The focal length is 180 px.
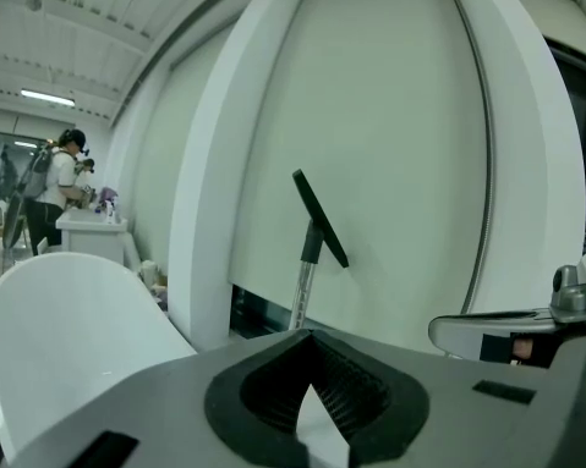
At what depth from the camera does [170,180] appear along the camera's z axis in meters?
1.15

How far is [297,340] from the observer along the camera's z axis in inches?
3.65

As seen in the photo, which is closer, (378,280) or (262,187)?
(378,280)

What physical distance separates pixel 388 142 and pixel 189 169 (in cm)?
69.4

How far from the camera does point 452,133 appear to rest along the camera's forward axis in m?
0.35

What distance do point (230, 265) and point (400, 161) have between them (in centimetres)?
70.1

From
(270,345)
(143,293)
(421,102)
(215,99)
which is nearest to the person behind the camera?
(270,345)

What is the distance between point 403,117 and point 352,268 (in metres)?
0.45

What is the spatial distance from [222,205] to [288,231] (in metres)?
0.28

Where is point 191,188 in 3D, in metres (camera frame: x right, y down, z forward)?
(-0.372, -0.166, 0.630)

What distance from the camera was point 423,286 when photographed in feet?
1.25

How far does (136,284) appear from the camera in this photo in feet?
2.47

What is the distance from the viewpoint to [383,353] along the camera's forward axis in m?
0.07

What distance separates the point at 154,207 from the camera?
1.28 metres

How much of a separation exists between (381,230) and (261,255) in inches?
16.08

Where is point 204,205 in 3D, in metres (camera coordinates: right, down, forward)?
(-0.309, -0.099, 0.619)

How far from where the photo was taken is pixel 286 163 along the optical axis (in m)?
0.62

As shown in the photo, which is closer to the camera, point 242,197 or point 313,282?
point 313,282

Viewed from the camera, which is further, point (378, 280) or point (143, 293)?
point (143, 293)

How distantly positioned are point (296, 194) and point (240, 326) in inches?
28.10

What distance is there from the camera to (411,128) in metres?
0.41

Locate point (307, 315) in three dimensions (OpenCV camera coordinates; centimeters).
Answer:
(4.3, 25.3, 53.8)

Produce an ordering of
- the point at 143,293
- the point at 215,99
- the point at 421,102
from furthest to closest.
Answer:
the point at 143,293 > the point at 215,99 > the point at 421,102
